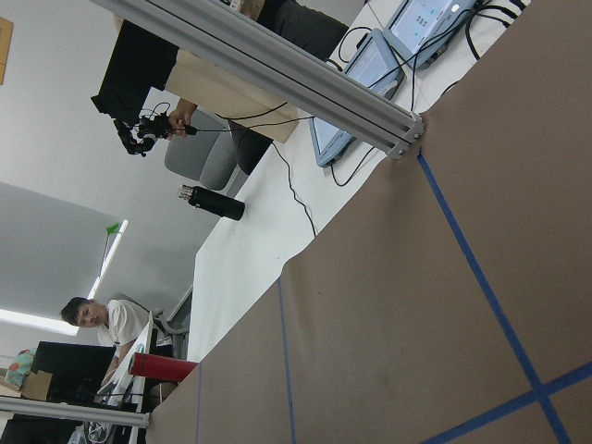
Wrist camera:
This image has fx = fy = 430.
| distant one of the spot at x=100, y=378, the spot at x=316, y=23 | The spot at x=100, y=378 |
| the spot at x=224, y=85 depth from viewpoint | 122.6 cm |
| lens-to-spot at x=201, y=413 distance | 100.6 cm |
